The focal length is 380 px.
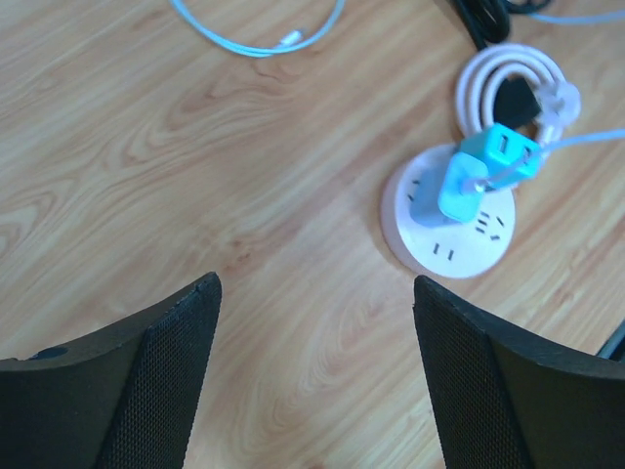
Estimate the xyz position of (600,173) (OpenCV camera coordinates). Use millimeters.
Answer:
(260, -59, 349)

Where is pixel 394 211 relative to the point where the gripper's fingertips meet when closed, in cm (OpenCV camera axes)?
(5.5, -3.9, 12.4)

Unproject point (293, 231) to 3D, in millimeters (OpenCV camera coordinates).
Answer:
(-19, -5, 283)

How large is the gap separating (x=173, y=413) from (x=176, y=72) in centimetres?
24.5

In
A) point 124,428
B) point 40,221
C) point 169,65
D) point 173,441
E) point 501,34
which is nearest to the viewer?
point 124,428

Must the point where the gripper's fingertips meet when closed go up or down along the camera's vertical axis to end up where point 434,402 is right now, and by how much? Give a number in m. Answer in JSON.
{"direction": "down", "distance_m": 0.033}

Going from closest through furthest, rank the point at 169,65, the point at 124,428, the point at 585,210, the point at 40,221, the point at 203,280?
1. the point at 124,428
2. the point at 203,280
3. the point at 40,221
4. the point at 169,65
5. the point at 585,210

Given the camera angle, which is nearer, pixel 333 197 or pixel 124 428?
pixel 124 428

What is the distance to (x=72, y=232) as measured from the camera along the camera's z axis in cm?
25.1

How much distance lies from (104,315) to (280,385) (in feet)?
0.427

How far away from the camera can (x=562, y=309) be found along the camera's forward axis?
33.1 cm

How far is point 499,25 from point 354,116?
14.2cm

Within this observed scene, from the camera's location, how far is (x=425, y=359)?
0.131m

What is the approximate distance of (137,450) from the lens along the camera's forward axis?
82mm

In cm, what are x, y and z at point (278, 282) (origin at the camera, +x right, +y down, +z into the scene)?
(-2.9, 3.3, 27.9)

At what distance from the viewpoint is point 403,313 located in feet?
0.979

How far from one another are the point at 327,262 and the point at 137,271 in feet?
0.438

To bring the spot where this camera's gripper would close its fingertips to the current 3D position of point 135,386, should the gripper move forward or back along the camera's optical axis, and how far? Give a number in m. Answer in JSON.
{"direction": "back", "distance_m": 0.068}

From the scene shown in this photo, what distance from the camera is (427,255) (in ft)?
0.898

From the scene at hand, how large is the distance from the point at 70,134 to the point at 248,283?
0.514 ft

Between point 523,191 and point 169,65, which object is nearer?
point 169,65

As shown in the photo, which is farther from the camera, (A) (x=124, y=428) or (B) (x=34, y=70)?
(B) (x=34, y=70)

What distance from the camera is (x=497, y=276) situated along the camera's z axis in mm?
319

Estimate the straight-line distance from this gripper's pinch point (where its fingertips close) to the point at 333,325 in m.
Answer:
0.144

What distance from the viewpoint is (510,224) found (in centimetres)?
29.1

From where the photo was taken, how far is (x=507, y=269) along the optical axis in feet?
1.053

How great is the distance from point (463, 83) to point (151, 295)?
0.287 m
